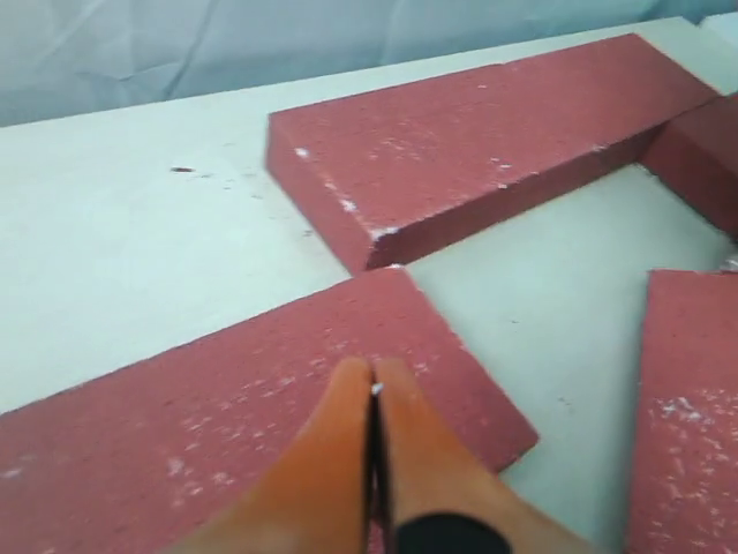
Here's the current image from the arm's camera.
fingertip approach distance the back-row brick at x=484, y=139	32.0 cm.
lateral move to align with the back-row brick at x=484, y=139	Right: 8.5 cm.
